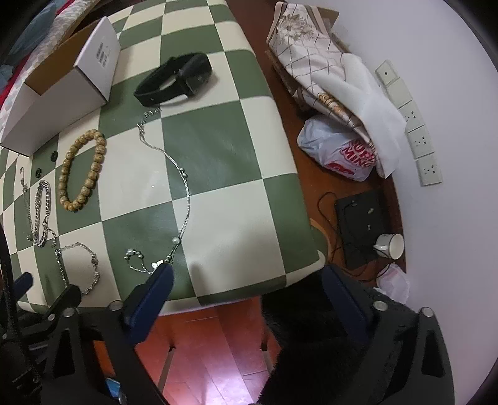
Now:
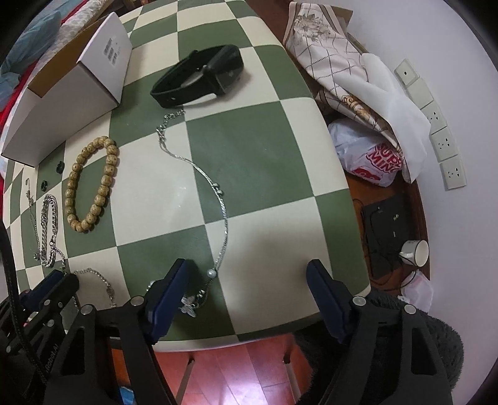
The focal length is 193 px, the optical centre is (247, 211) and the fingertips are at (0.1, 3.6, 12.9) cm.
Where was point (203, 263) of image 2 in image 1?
[170, 232]
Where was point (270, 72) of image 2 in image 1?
[235, 75]
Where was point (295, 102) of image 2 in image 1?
[253, 101]
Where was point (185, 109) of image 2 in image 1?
[161, 107]
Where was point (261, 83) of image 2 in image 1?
[226, 85]
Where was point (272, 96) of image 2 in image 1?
[234, 96]
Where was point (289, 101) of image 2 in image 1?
[248, 100]
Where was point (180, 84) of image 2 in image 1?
[159, 86]
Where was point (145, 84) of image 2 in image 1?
[130, 85]
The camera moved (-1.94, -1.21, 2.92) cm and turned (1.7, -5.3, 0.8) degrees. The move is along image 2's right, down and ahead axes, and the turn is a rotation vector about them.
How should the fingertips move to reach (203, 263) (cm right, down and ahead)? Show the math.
Match in image 1: (170, 232)
Lens distortion: small
With the camera's turn undone = (170, 232) rotated by (-1.7, 5.3, -0.8) degrees = (190, 238)
Shift in y = 238 − 263 = -25 px
Pixels from centre = 238 − 211 = 27 px
Depth = (focal length × move down − pixels from centre × move ahead) / shift = (193 × (-1.21) − 27 × 2.92) / (-25) = (-233.53 − 78.84) / (-25) = -312.37 / (-25) = 12.5 cm
Right of the camera ≈ -3.0 cm
Down from the camera ≈ 3.5 cm
Offset = (right, down, depth) − fingertips = (-3.0, 3.5, 12.5) − (0.1, 3.6, 12.9) = (-3.1, -0.1, -0.4) cm
Would closing now pinch that exact spot? maybe
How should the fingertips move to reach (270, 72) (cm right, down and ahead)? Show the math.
Match in image 1: (235, 75)
Lens distortion: too large to triangulate
Estimated depth ≈ 13.9 cm
Right of the camera ≈ 2.0 cm
Down from the camera ≈ -12.5 cm
Offset = (right, down, depth) − fingertips = (2.0, -12.5, 13.9) − (0.1, 3.6, 12.9) = (1.9, -16.1, 1.0) cm
Would closing now pinch that exact spot? no
